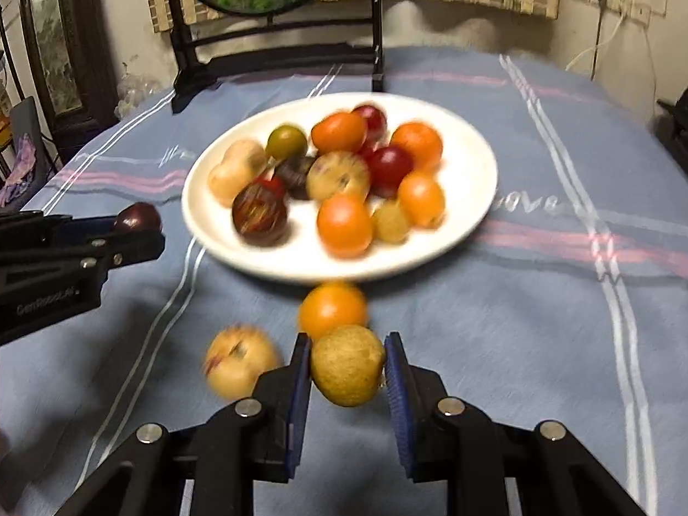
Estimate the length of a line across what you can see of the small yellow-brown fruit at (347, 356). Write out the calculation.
Physical span: about 2.7 cm
Edges: (347, 325), (347, 407)
Apparent span = 407 - 325 = 82 px
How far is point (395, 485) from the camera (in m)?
0.131
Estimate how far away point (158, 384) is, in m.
0.172
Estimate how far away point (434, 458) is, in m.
0.062
